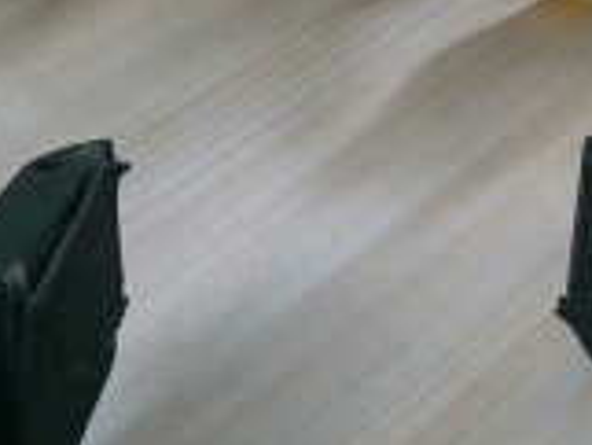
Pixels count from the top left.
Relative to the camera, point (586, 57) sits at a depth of 15.7 centimetres.
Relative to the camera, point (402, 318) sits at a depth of 13.4 centimetres.
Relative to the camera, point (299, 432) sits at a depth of 12.7 centimetres.
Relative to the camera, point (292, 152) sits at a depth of 14.4 centimetres.
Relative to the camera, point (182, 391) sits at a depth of 12.7 centimetres.
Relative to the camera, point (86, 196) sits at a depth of 8.6 centimetres.
